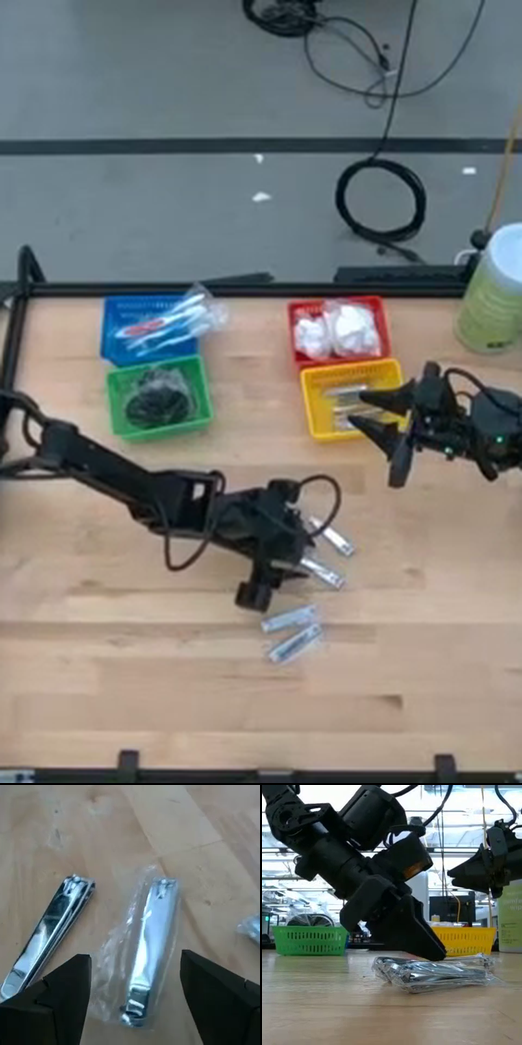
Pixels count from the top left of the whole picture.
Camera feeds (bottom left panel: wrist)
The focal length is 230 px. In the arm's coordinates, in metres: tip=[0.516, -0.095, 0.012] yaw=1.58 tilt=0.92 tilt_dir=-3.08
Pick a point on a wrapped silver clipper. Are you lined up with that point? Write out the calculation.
Wrapped silver clipper: pixel (147, 951)
Going straight down, the gripper lands at: (134, 962)
Offset right in the image ≈ 0.006 m
Offset up in the image ≈ 0.006 m
Image right, in the arm's axes = (cos(yaw), sin(yaw)) = (cos(1.58), sin(1.58)) = (-0.009, 1.000)
Image up, in the arm's axes = (-sin(yaw), cos(yaw)) = (-1.000, -0.009)
Move = offset right · image right + offset up · image up = 0.006 · (-0.009, 1.000) + 0.006 · (-1.000, -0.009) = (-0.006, 0.006) m
Goal = tip + move = (0.516, -0.095) + (-0.006, 0.006) = (0.510, -0.089) m
Length of the move = √((-0.006)² + 0.006²) = 0.008 m
Lined up (within 0.02 m)? 0.008 < 0.02, so yes
